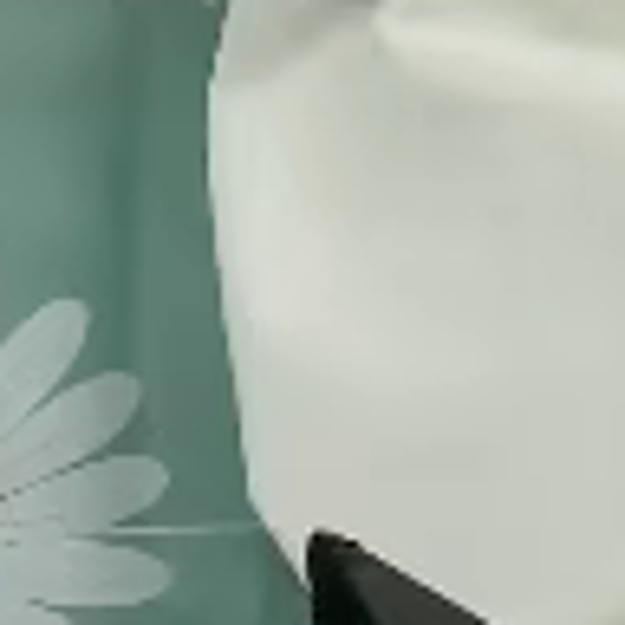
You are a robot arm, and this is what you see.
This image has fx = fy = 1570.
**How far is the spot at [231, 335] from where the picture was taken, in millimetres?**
337

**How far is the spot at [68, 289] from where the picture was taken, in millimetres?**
321

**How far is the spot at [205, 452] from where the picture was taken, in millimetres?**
334

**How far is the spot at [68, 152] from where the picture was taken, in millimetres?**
321

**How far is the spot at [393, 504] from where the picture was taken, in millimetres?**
353

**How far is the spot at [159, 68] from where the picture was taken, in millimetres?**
331

